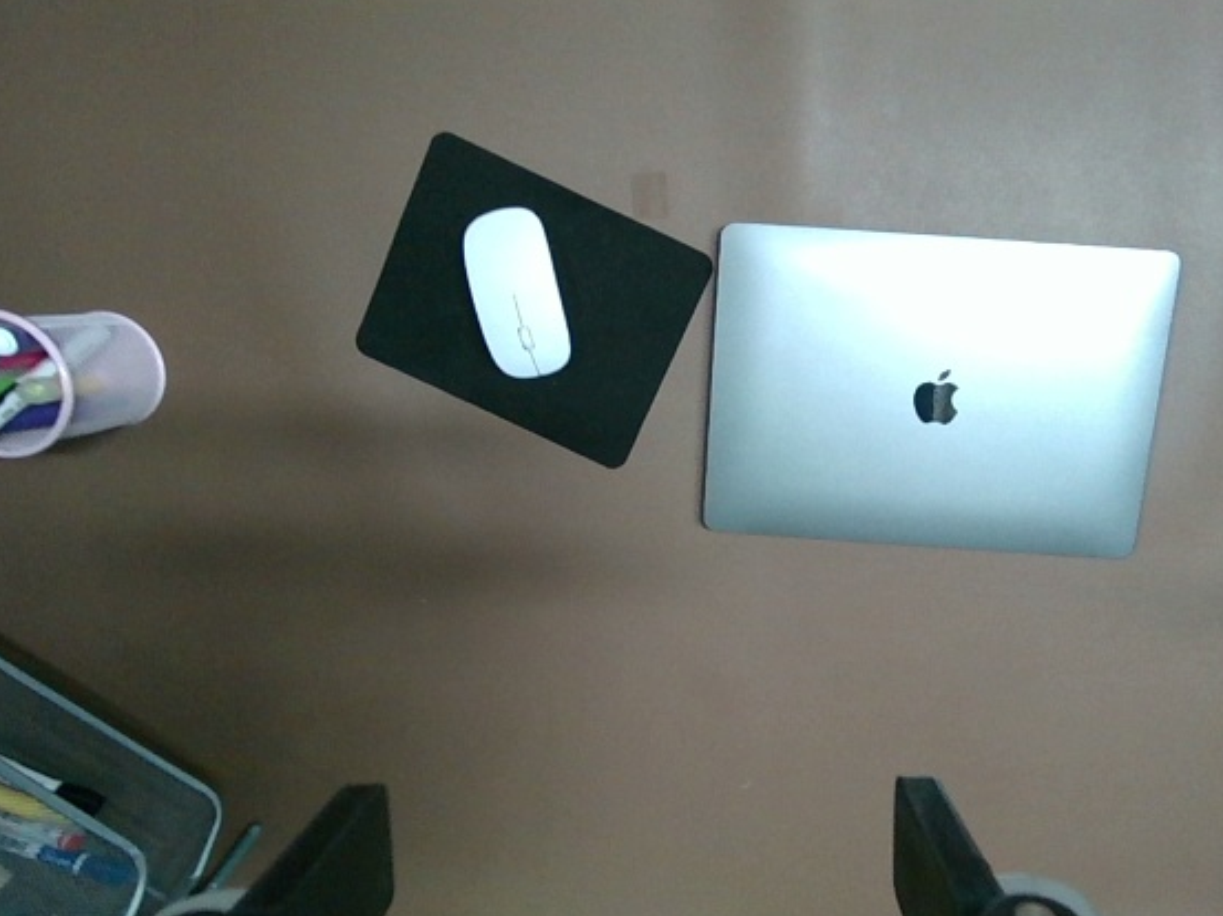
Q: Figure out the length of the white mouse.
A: It's about 11.1 centimeters long.
